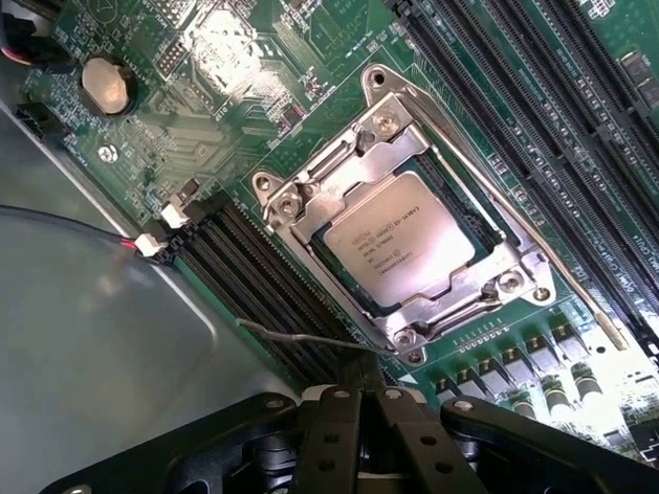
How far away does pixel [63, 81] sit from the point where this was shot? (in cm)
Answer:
~16.7 cm
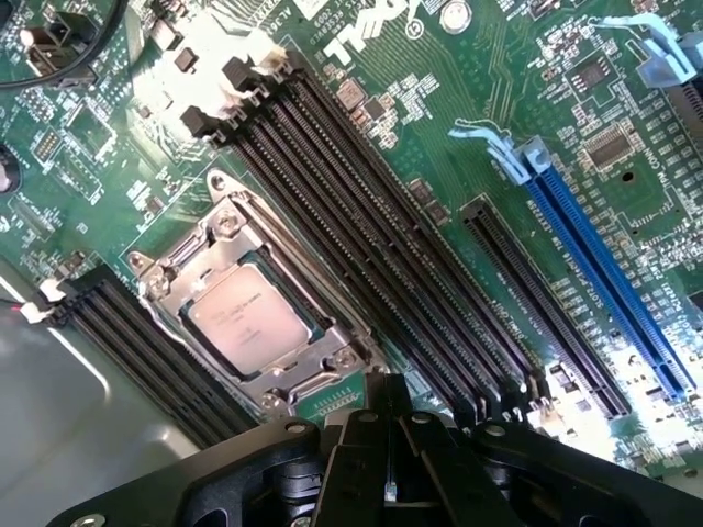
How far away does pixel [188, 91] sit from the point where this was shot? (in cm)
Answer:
~14.7 cm
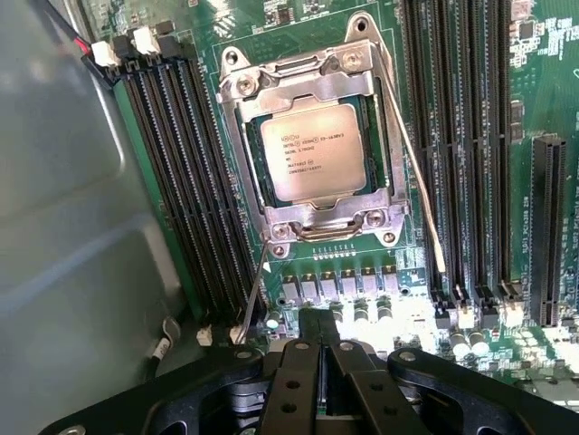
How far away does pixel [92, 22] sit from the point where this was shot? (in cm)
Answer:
~16.4 cm
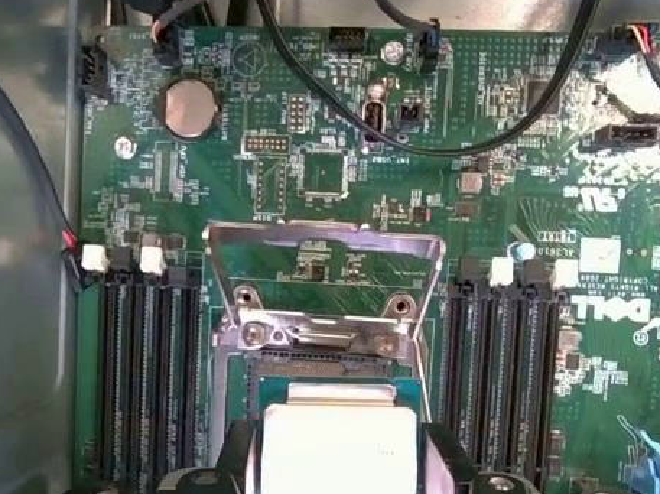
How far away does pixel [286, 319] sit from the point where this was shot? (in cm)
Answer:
~19.9 cm
